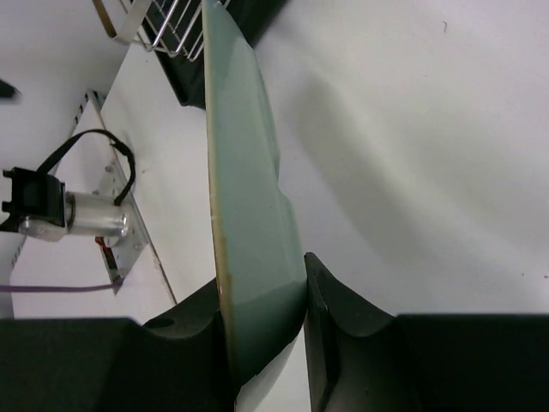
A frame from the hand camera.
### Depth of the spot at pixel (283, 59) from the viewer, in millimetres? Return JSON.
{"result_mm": 364}

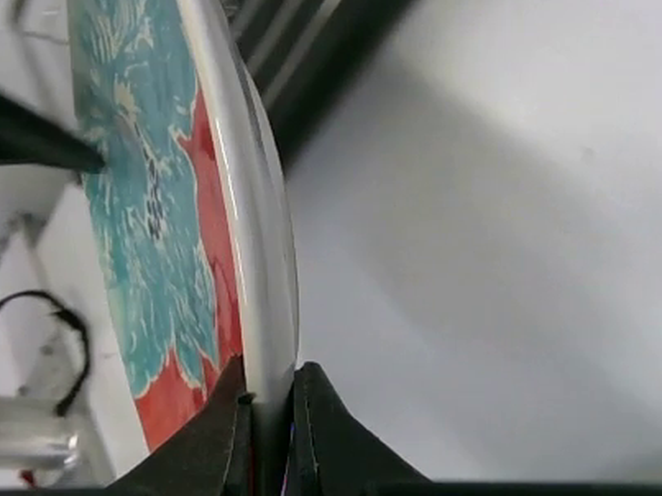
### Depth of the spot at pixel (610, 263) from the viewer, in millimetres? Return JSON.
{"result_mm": 309}

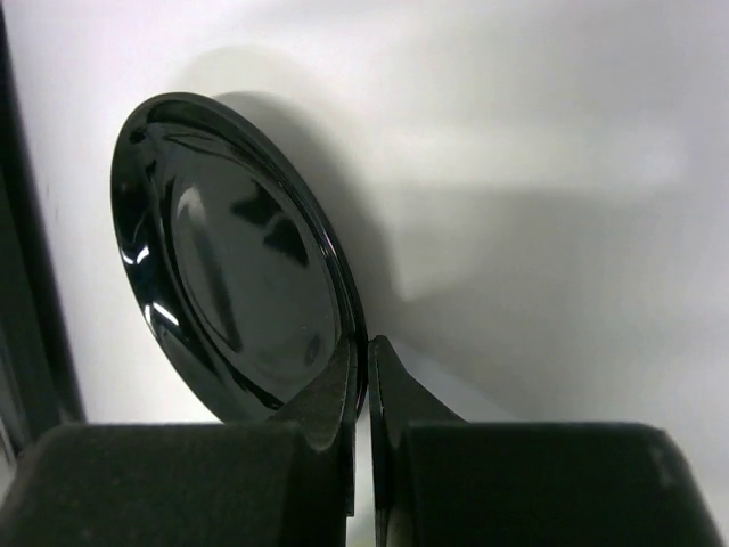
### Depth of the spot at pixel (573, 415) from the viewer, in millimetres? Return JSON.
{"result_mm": 123}

